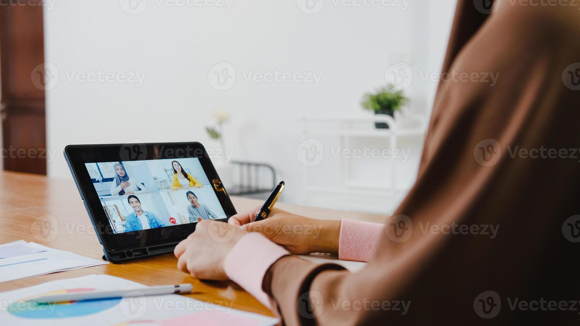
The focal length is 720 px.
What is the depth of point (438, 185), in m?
0.714
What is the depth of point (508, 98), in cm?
69.0
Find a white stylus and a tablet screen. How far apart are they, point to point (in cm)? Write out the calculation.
White stylus: pixel (115, 293), depth ≈ 82.0 cm
Tablet screen: pixel (154, 193), depth ≈ 101.2 cm
Difference in the image plane ≈ 10.6 cm
Depth difference = 101.2 − 82.0 = 19.2 cm
Straight-line distance = √(difference in the image plane² + depth difference²) = √(10.6² + 19.2²) = 21.9 cm
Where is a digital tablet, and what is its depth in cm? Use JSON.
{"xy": [146, 194], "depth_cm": 100.5}
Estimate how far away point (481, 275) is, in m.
0.702
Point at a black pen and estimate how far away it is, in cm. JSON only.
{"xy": [269, 203], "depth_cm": 106.5}
